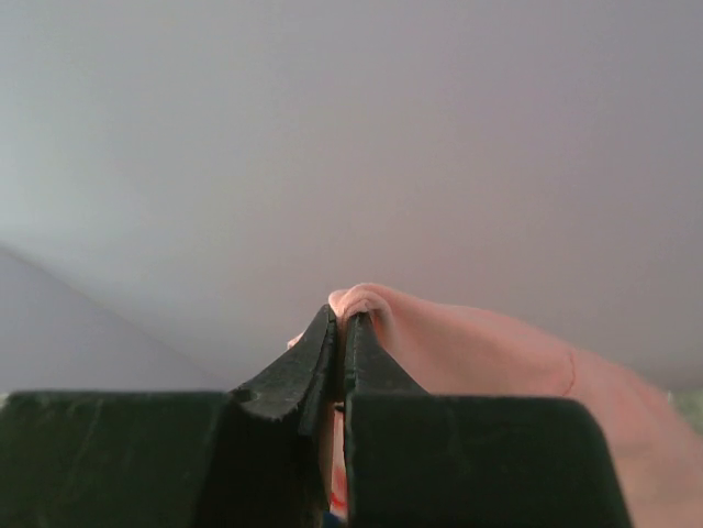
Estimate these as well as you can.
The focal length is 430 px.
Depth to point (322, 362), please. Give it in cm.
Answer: 9.4
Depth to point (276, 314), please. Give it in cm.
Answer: 76.4
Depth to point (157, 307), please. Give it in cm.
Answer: 85.0
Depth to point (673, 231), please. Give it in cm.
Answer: 43.8
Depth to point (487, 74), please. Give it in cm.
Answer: 38.4
